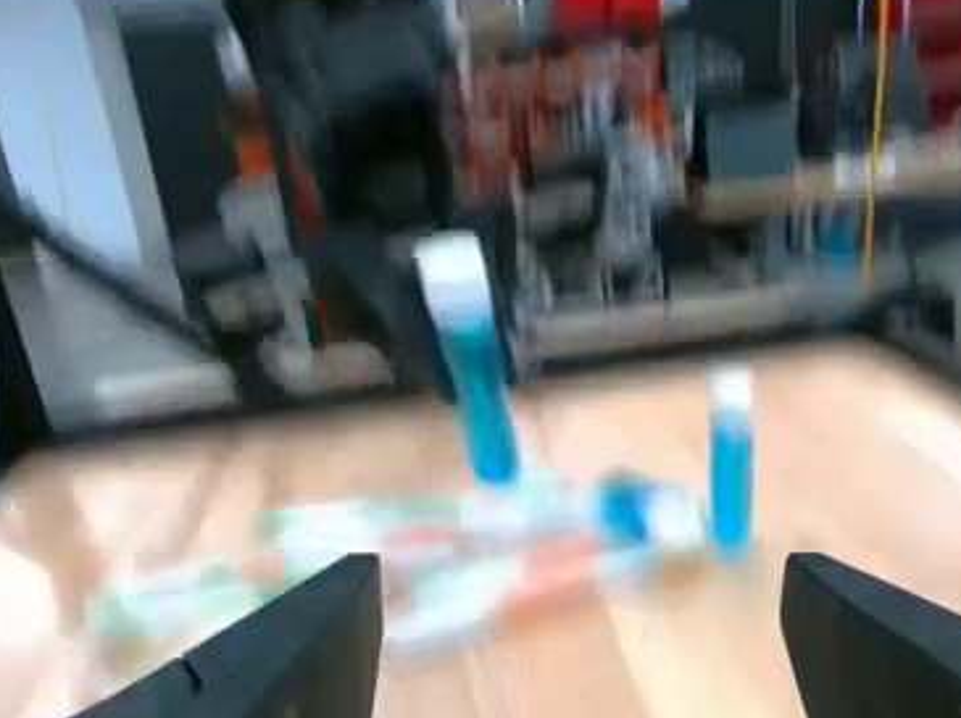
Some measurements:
Could you tell me how far to the left or right the bottle @ <451, 251> is from the fingers? A rough figure will do. Use a full sentence.
=> Centering the tool tip on the bottle @ <451, 251> calls for a sideways translation of 27 millimeters to the left.
For pointing straight at the bottle @ <451, 251>, is the needed shift up or down in the camera frame? Use a full sentence.
=> To be aimed dead at the bottle @ <451, 251>, I should move in my camera view up.
How far must the jaws travel forward to reach the level of the bottle @ <451, 251>? A rough figure will do. Use a full sentence.
=> The bottle @ <451, 251> lies ahead of the gripper tips, along the gripper axis, by 201 millimeters.
